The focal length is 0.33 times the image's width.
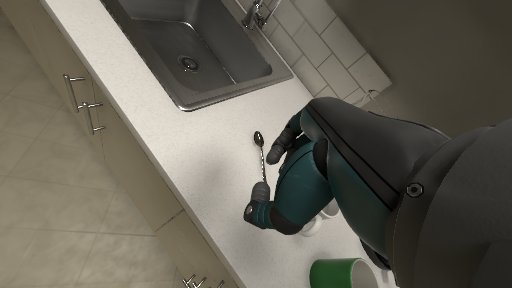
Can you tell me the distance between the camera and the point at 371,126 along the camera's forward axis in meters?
0.07

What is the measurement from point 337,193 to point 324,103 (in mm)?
59

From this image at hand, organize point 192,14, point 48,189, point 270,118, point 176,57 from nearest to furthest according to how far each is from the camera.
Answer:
point 270,118
point 176,57
point 192,14
point 48,189

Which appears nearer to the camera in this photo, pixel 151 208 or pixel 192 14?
pixel 151 208

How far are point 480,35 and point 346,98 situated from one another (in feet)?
1.05

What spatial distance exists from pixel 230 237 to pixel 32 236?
3.400 feet

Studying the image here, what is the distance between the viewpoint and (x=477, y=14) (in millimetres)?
427

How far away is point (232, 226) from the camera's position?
1.080 ft

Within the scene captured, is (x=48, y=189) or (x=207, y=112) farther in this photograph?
(x=48, y=189)

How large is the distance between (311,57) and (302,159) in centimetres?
69.7

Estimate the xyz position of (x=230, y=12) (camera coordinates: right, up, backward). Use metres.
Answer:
(-0.095, 0.488, -0.682)

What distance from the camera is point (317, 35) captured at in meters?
0.64

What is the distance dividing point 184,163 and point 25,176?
3.495ft

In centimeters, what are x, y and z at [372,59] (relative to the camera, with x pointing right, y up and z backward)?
(36.3, 26.3, -57.3)

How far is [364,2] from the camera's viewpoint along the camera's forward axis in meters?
0.54

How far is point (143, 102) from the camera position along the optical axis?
0.34 m

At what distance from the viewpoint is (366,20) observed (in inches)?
21.61

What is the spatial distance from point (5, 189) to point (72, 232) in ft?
1.06

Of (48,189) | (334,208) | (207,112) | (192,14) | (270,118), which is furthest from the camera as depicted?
(48,189)

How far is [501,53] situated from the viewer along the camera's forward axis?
1.406 ft

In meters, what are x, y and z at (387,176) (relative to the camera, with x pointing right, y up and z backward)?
(0.039, -0.010, -0.054)

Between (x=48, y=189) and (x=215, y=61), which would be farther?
(x=48, y=189)

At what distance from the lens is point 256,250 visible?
1.092ft
